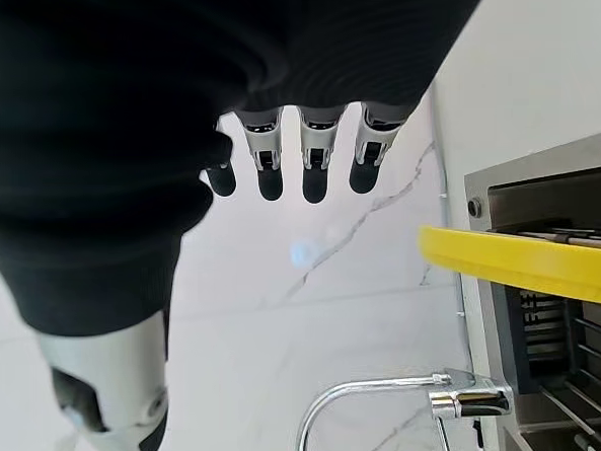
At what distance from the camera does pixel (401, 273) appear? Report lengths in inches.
23 inches.
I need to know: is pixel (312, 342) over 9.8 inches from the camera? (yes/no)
Yes.
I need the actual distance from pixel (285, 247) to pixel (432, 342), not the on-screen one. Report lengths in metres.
0.32 metres.
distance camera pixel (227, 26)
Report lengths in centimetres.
6 centimetres.
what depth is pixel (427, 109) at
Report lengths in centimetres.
55 centimetres.
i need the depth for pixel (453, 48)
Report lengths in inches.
21 inches.
